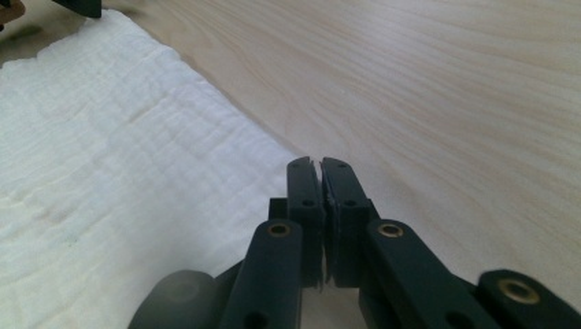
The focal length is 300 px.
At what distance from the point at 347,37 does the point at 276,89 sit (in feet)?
0.182

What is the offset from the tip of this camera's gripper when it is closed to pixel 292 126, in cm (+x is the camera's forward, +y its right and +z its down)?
(3.7, -0.8, -2.5)

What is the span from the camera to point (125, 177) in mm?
152

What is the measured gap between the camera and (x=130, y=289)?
0.390ft

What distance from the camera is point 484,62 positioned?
0.480ft

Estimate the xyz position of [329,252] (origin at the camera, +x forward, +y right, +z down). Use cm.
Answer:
(8.1, 1.1, 2.4)

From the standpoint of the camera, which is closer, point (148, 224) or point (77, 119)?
point (148, 224)

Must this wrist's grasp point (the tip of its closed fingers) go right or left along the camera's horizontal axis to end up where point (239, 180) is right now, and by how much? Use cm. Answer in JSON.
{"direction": "left", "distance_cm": 3.1}

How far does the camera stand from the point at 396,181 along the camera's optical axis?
4.82 inches

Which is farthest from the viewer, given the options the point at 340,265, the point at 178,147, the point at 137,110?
the point at 137,110

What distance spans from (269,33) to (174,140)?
3.83 inches

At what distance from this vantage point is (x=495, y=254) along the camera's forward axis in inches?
3.95

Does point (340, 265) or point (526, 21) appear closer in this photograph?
point (340, 265)

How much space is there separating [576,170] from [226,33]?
0.667ft

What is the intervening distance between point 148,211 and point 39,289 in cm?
5.6

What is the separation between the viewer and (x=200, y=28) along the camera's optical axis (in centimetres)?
22.1

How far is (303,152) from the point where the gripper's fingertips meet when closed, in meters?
0.030

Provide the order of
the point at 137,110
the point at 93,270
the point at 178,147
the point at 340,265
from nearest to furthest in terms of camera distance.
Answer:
the point at 340,265, the point at 93,270, the point at 178,147, the point at 137,110

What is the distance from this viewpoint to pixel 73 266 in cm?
13.2

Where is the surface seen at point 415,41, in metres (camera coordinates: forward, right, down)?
(0.164, 0.070, -0.068)

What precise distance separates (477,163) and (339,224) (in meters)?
0.078

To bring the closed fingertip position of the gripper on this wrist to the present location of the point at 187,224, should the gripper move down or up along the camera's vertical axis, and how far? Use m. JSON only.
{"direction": "down", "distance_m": 0.020}

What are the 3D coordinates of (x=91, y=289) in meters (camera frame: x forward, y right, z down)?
(0.124, -0.084, 0.053)

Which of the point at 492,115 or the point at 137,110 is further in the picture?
the point at 137,110

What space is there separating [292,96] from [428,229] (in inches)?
3.70

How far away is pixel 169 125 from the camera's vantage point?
163mm

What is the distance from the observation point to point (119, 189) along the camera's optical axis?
0.149m
